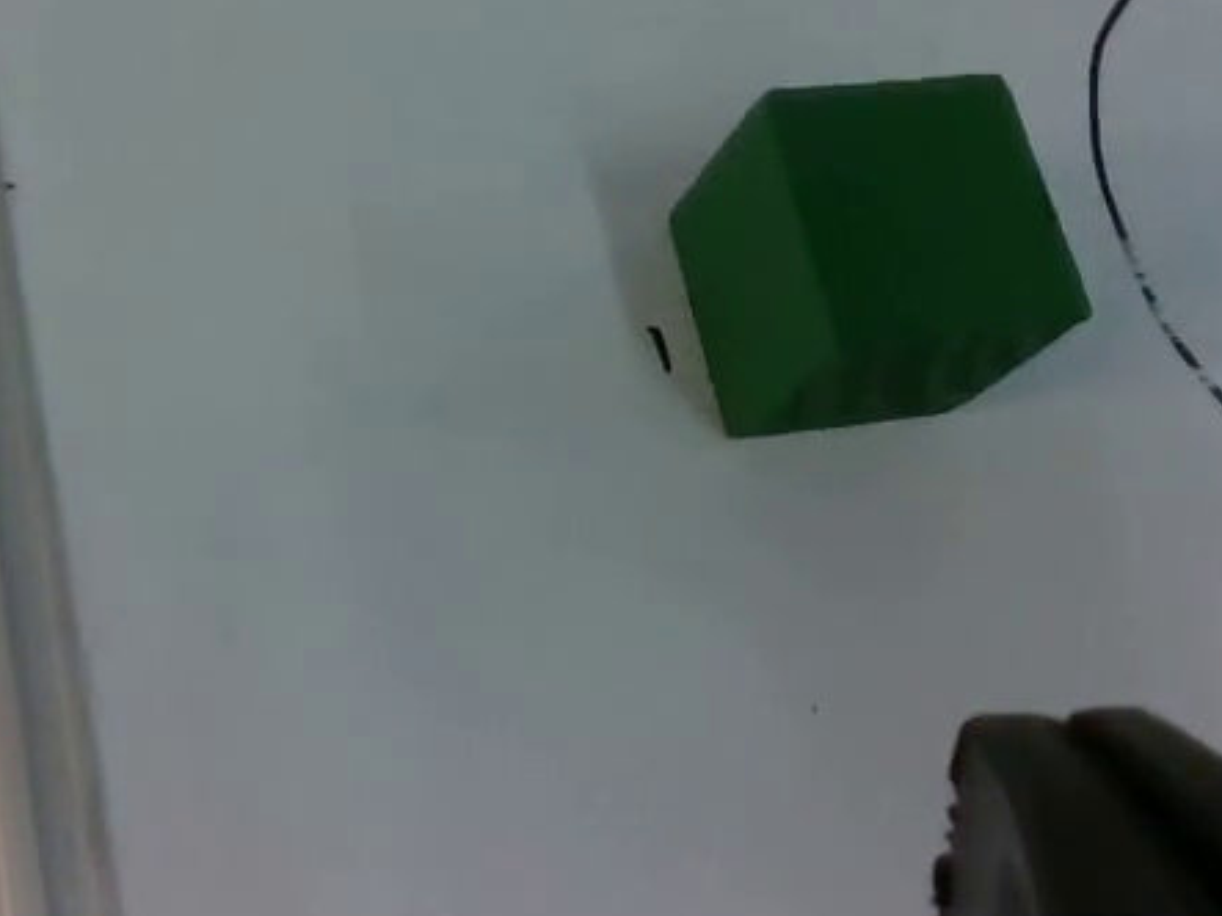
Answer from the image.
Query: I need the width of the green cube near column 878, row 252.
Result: About 2.7 inches.
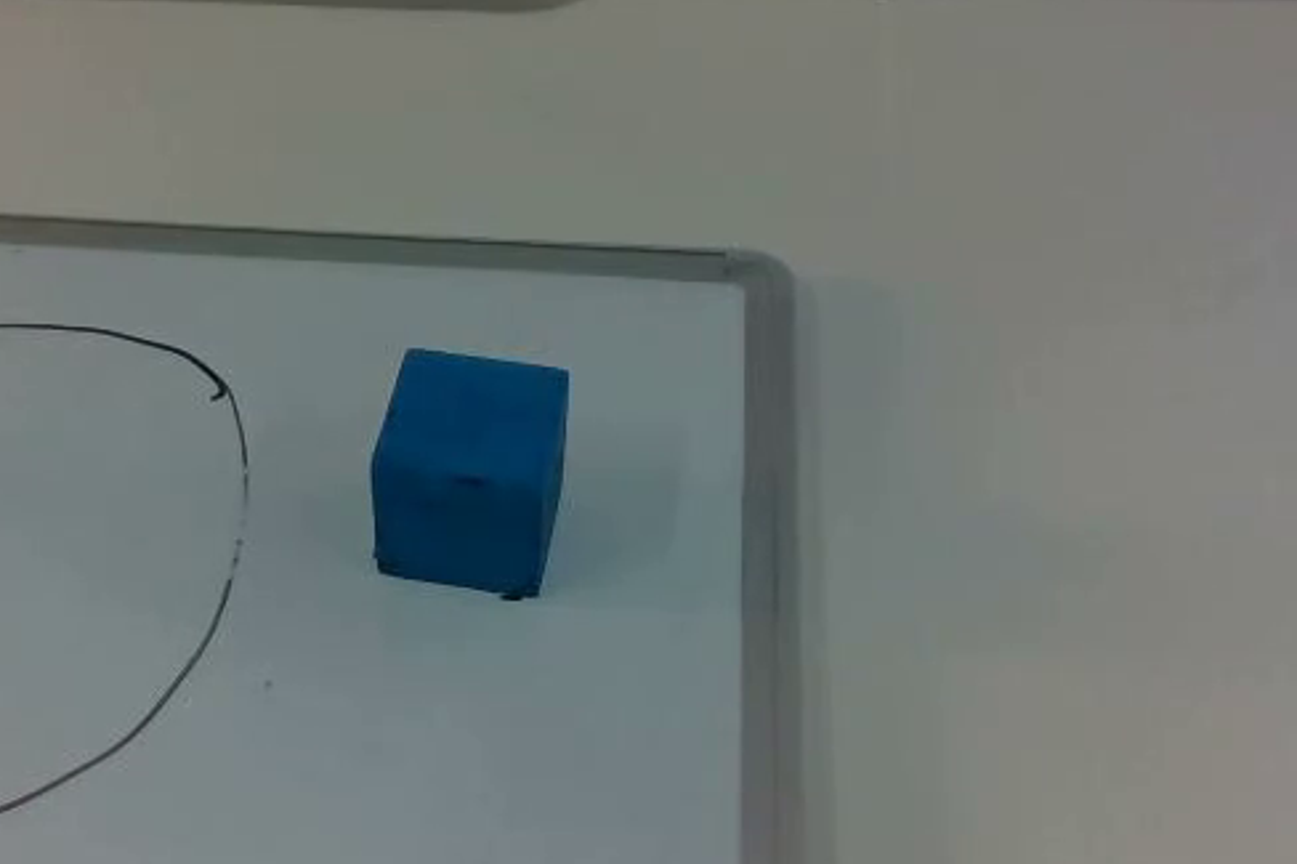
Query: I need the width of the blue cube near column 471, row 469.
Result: About 2.1 inches.
